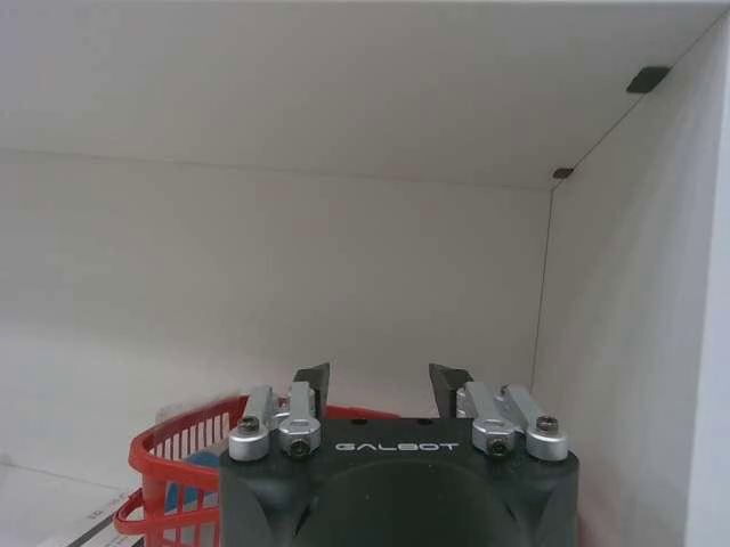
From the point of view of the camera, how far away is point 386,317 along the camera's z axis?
401 millimetres

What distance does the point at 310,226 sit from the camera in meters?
0.417

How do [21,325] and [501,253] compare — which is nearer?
[501,253]

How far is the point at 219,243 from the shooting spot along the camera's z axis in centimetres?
43.5

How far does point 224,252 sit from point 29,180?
24.0cm

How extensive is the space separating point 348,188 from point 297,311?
0.405 ft

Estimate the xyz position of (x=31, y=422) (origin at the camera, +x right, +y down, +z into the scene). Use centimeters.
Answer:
(-34.6, 15.3, 46.7)

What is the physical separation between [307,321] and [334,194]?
121 millimetres

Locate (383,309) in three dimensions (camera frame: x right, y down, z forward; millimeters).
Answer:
(22, 29, 402)

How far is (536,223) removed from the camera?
0.379 metres

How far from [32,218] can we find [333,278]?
0.338m

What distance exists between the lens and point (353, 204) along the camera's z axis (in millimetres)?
409

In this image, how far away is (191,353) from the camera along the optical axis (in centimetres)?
43.3

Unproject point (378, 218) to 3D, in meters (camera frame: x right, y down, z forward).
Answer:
(0.017, -0.053, 0.404)

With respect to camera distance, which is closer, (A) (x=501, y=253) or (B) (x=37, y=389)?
(A) (x=501, y=253)

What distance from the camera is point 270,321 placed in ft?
1.382

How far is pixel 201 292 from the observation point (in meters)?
0.435

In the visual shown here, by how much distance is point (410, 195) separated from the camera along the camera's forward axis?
0.398 meters

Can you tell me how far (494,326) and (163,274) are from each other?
1.050 feet

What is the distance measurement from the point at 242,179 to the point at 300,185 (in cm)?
5.9
